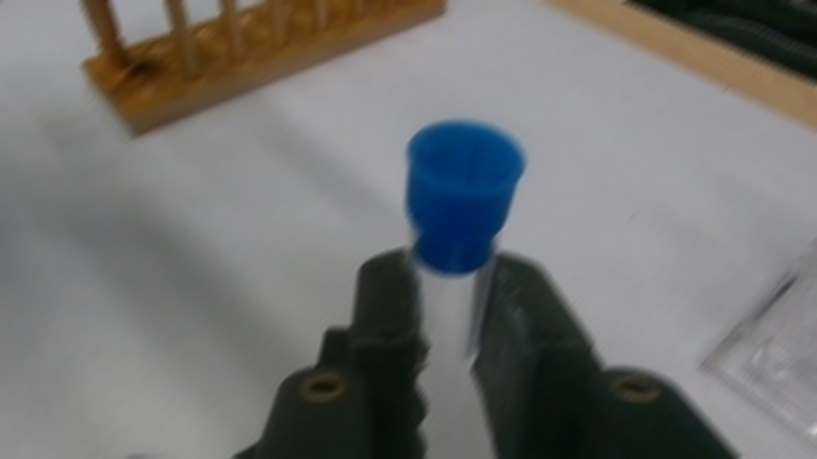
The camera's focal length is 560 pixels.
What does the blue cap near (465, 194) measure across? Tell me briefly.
Probably around 1.2 centimetres.

